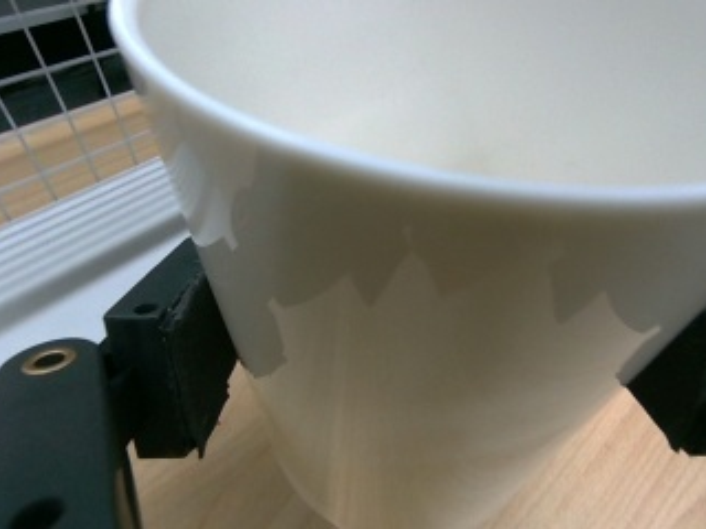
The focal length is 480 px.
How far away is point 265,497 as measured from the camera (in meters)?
0.186

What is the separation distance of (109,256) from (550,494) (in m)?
0.237

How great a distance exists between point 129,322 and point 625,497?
196mm

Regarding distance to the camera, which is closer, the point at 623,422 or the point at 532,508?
the point at 532,508

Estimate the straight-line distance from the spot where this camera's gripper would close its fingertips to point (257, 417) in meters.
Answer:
0.131

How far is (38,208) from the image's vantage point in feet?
1.001

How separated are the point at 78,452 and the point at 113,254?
0.742 feet

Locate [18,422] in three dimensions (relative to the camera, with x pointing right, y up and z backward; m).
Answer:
(-0.040, -0.019, -0.060)

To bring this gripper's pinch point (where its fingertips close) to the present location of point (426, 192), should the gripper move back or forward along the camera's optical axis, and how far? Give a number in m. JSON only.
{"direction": "back", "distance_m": 0.074}

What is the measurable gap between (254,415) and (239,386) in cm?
1.6

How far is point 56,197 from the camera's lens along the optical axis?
298 millimetres

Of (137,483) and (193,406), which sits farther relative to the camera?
(137,483)

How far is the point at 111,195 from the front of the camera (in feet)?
0.964

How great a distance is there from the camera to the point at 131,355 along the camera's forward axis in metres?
0.075

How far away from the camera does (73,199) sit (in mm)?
292

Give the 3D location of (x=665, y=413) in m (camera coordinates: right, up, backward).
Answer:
(0.055, -0.026, -0.081)

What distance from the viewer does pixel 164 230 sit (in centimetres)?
27.1

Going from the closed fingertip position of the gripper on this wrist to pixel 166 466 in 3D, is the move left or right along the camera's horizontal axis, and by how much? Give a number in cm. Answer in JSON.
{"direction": "left", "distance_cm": 9.2}

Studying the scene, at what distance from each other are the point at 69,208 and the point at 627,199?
1.023 ft

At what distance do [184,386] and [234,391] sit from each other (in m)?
0.148

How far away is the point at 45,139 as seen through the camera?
36.7cm

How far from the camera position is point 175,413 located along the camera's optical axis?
0.077 meters

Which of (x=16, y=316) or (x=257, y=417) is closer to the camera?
(x=257, y=417)

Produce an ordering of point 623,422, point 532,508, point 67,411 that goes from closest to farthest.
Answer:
point 67,411, point 532,508, point 623,422

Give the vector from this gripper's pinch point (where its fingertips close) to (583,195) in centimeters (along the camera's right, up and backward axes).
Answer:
(0.0, 0.7, 7.4)

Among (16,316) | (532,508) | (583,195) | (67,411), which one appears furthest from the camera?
(16,316)

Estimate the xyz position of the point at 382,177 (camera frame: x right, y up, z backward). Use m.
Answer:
(0.002, 0.007, -0.037)
